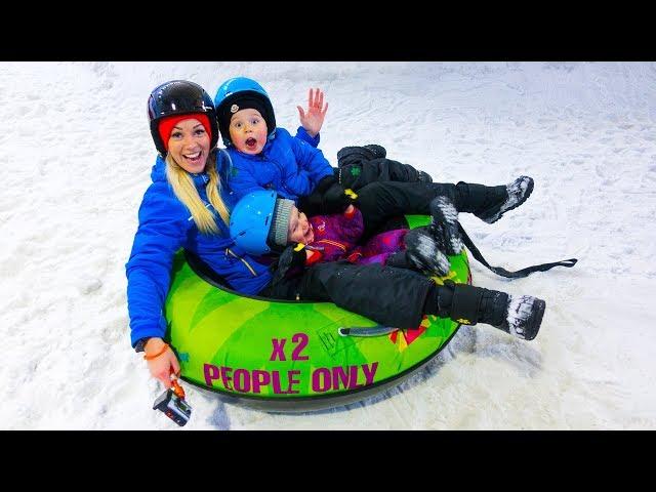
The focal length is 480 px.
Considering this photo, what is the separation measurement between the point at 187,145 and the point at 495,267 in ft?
7.19

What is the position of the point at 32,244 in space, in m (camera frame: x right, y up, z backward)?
(-2.31, 0.01, -3.77)

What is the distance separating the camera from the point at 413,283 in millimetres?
2166

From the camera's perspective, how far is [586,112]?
5.83 m

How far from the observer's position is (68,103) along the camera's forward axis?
21.9 ft

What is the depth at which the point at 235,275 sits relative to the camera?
2.57 m

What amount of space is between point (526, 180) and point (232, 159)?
5.90 feet

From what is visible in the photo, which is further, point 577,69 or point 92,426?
point 577,69

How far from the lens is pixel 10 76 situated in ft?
23.7

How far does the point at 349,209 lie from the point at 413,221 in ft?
1.32

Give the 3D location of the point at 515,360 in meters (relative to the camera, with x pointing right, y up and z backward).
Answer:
(1.02, -0.63, -2.64)

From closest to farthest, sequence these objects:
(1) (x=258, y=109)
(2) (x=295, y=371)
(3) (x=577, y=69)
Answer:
(2) (x=295, y=371) < (1) (x=258, y=109) < (3) (x=577, y=69)

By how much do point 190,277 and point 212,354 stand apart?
0.47 metres

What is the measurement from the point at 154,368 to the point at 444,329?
4.40 ft

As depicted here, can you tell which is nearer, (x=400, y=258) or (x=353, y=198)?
(x=400, y=258)

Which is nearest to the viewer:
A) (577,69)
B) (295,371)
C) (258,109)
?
(295,371)

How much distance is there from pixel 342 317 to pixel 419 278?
1.29 ft

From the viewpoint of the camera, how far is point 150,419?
7.98ft

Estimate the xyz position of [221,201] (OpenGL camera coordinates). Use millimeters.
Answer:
(-539, 227, -2457)

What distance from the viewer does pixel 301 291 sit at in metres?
2.43

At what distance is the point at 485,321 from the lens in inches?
85.7

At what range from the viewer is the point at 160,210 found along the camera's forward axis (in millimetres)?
2301

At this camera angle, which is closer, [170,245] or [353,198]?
[170,245]
